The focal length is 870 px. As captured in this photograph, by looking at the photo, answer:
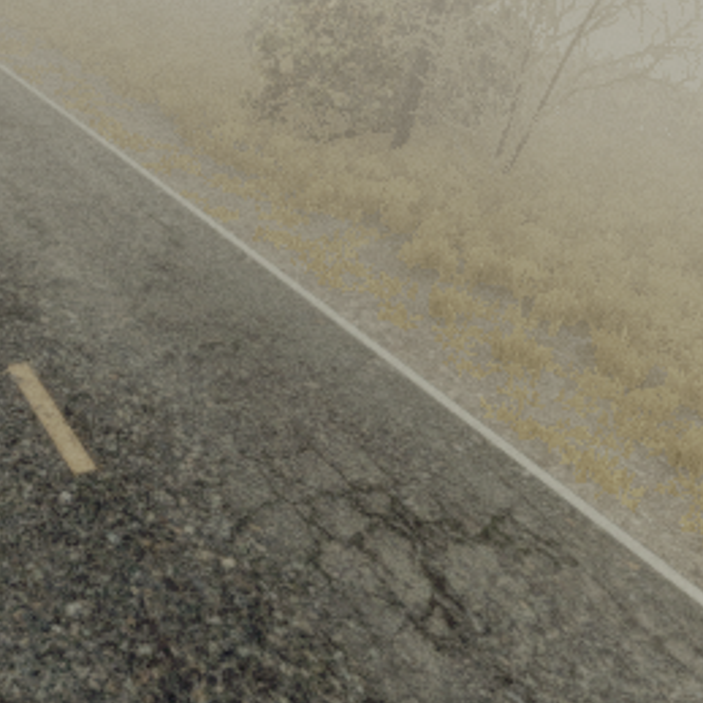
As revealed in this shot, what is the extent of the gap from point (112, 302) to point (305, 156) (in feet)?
19.6

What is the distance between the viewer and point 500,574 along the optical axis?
6.47 m

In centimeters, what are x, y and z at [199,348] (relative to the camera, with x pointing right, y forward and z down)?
(-145, 815, -6)

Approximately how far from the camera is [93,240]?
9.76 metres

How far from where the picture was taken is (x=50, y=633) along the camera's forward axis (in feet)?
16.4

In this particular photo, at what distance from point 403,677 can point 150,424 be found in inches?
106

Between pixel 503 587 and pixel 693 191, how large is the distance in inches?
577

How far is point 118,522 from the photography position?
587 centimetres

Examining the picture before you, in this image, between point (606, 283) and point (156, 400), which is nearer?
point (156, 400)

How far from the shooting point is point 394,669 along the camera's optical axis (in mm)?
5449

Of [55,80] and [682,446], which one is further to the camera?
[55,80]

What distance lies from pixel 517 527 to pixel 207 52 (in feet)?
54.4

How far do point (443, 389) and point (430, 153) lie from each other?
327 inches

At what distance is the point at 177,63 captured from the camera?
19458 mm

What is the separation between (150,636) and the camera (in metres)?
5.17

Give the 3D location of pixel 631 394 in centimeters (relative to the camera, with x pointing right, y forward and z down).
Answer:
(269, 905, 34)

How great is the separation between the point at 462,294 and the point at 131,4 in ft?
67.3

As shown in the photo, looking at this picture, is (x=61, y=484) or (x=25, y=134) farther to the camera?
(x=25, y=134)

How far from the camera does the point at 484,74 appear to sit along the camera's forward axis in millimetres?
18629

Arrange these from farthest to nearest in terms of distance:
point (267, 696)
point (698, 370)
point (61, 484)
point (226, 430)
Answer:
point (698, 370), point (226, 430), point (61, 484), point (267, 696)

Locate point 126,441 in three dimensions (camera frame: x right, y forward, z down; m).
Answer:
(-1.73, 6.64, 0.64)

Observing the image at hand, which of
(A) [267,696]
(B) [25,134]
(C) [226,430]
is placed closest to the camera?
(A) [267,696]

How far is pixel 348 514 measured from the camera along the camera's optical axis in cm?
658
